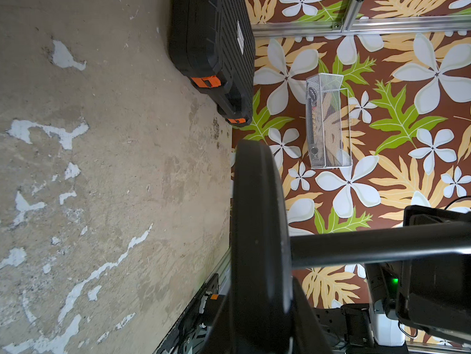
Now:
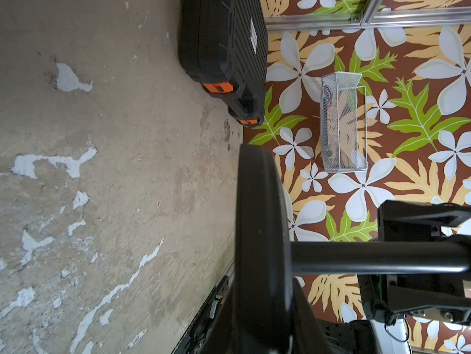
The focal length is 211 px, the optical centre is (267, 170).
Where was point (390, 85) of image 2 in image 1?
[370, 87]
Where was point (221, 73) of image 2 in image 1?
[209, 66]
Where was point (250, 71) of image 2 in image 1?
[237, 70]
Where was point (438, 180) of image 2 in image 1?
[419, 175]
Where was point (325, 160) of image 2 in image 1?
[312, 158]
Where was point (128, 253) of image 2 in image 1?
[117, 232]
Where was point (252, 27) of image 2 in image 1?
[239, 29]
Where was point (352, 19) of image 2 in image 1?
[333, 26]
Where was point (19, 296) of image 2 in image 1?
[11, 255]
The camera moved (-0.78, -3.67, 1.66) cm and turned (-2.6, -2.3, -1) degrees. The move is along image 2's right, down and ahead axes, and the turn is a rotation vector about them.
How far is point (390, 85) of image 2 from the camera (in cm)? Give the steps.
In image 1: (370, 87)
Lens distortion: small, but non-square pixels can throw off triangulation
Estimated depth ≈ 69.3 cm
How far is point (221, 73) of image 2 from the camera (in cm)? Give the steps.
In image 1: (209, 66)
Lens distortion: small, but non-square pixels can throw off triangulation
Estimated depth ≈ 33.3 cm
